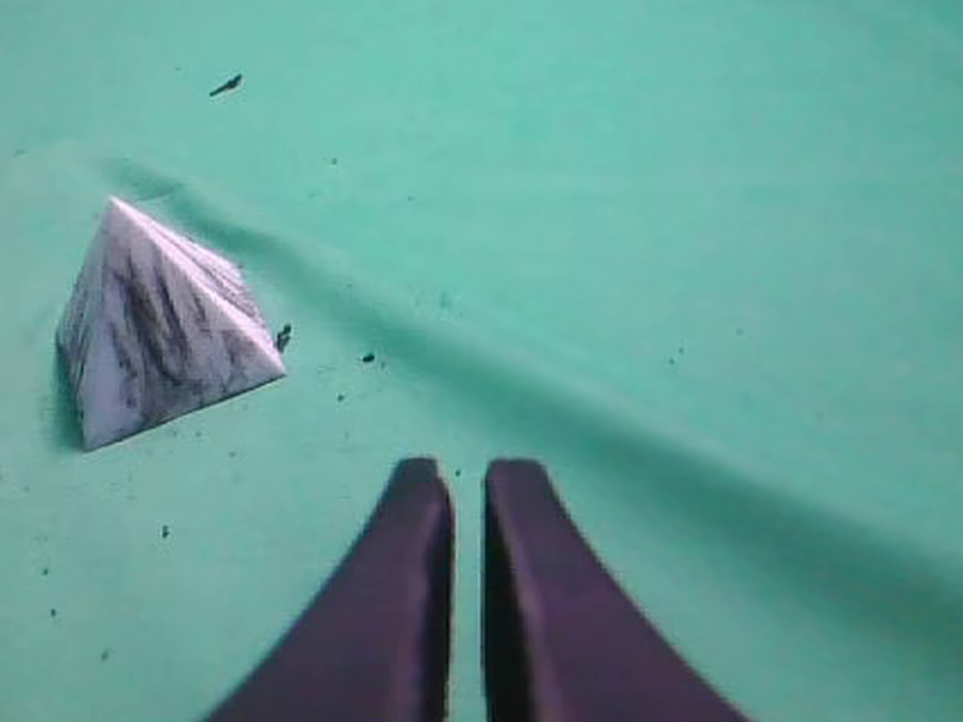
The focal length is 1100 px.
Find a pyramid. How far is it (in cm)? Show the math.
Pixel: (163, 337)
Endpoints: (108, 206), (186, 411)
Size in pixels = √((186 − 108)² + (411 − 206)²) = 219 px
Actual size ≈ 6.3 cm
Distance = focal length × actual size ÷ size in pixels = 1100 × 6.3 ÷ 219 = 31.6 cm
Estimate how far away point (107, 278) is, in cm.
31.4
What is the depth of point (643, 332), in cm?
32.3
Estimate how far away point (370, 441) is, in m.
0.302
